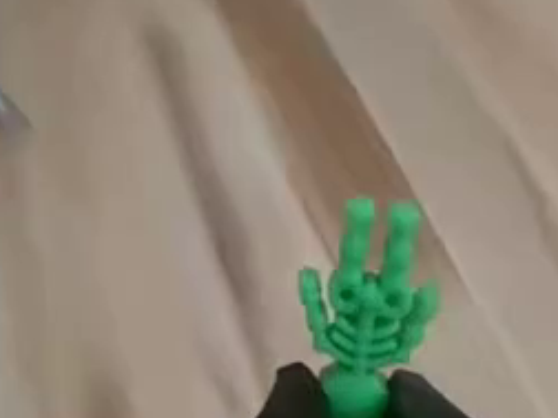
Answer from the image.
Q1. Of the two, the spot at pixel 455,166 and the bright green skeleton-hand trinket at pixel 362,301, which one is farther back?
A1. The spot at pixel 455,166.

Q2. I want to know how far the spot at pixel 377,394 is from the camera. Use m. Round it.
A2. 0.09 meters.

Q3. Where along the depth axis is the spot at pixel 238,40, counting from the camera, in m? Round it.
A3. 0.38 meters.

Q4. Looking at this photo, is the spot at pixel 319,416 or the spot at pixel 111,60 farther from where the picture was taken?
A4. The spot at pixel 111,60.

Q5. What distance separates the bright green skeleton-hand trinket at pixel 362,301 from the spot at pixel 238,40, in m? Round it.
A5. 0.30 meters.

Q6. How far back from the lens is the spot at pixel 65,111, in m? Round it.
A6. 0.40 meters.

